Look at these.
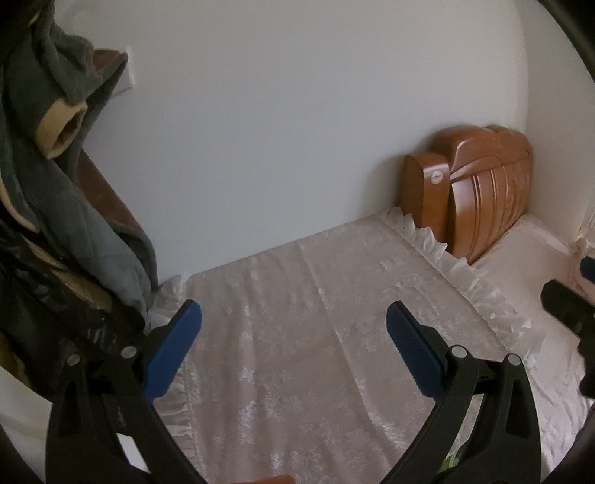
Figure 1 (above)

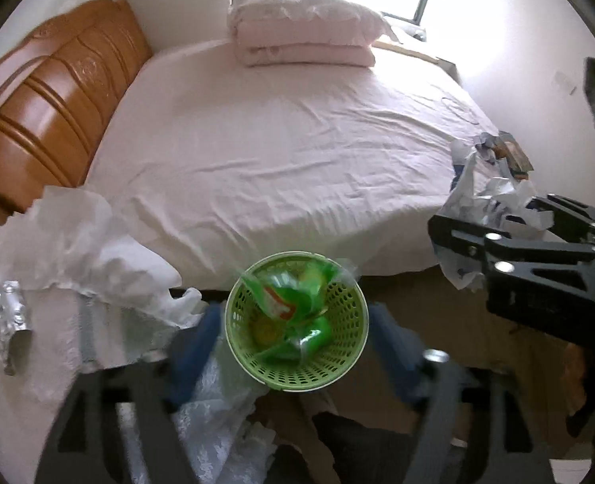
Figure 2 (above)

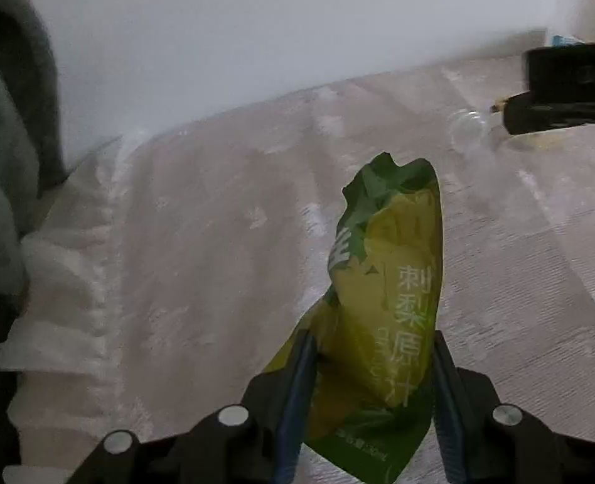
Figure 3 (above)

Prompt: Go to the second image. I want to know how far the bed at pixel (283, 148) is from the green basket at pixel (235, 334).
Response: The green basket at pixel (235, 334) lies at a distance from the bed at pixel (283, 148) of about 19.1 inches.

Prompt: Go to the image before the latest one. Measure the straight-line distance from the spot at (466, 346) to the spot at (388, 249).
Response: The distance from the spot at (466, 346) to the spot at (388, 249) is 30.7 inches.

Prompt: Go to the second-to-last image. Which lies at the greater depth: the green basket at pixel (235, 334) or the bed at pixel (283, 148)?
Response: Checking the green basket at pixel (235, 334) against the bed at pixel (283, 148), the farther from the camera turns out to be the bed.

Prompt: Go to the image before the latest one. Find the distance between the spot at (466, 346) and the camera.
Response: The z-distance from the camera to the spot at (466, 346) is 34.4 inches.

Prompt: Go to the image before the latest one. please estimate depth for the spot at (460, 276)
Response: The camera sees the spot at (460, 276) at a depth of 5.8 inches.

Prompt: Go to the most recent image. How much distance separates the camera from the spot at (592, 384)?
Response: Seen from the camera, the spot at (592, 384) lies at a depth of 5.9 inches.

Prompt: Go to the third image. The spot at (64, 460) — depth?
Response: From where the picture was taken, the spot at (64, 460) is about 6.5 inches away.

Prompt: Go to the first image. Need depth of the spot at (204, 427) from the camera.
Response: Along the camera's viewing axis, the spot at (204, 427) is 10.0 inches out.

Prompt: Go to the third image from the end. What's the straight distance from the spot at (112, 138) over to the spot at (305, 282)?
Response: The distance separating the spot at (112, 138) and the spot at (305, 282) is roughly 19.9 inches.

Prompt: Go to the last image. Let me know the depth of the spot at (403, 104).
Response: Seen from the camera, the spot at (403, 104) lies at a depth of 12.2 inches.

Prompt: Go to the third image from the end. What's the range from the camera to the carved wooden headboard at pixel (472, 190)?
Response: The carved wooden headboard at pixel (472, 190) lies at roughly 23.0 inches from the camera.

